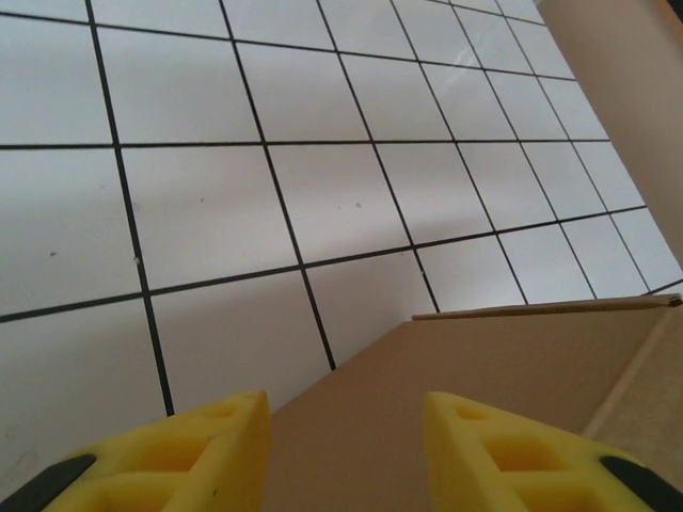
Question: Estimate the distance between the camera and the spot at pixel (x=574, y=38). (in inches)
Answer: Approx. 25.2 in

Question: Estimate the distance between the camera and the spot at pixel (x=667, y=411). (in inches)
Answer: Approx. 5.2 in

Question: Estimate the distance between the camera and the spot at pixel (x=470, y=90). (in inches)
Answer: Approx. 18.2 in

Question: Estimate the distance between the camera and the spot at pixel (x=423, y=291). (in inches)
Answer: Approx. 12.9 in

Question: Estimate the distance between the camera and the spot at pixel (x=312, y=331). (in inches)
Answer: Approx. 10.9 in

